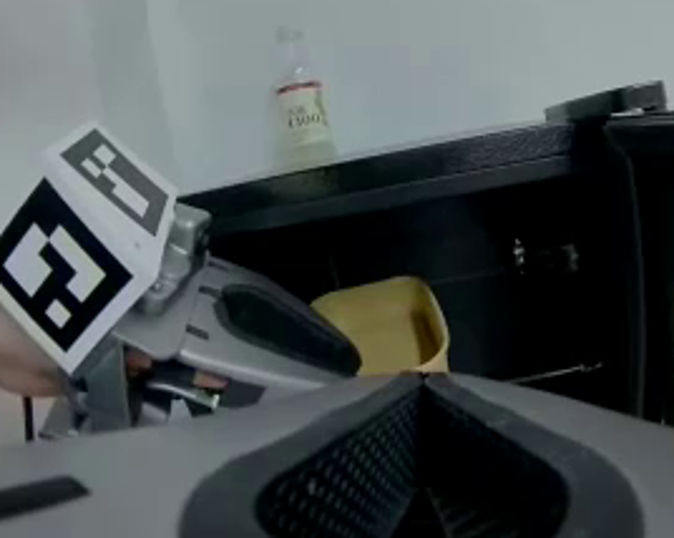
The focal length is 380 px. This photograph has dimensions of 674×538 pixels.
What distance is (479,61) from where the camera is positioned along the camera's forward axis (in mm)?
473

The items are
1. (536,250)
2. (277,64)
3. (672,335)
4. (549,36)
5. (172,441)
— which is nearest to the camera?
(172,441)

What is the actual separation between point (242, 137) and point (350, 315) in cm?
38.3

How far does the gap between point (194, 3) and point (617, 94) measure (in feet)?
2.194

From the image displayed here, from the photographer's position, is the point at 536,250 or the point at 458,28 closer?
the point at 536,250

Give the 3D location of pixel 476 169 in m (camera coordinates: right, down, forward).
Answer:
(0.084, -0.060, 0.214)

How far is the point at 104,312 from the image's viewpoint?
142mm

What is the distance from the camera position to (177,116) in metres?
0.624

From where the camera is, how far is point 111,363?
0.158 m

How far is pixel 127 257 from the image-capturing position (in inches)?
5.49

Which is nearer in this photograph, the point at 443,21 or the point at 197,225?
the point at 197,225

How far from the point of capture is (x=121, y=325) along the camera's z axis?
15.9 cm

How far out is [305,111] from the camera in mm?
482

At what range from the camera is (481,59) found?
471 millimetres

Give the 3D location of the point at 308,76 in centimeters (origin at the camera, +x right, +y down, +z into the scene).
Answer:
(-4.8, -25.9, 48.4)

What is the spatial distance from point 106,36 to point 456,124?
642mm

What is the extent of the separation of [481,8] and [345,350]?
516 millimetres
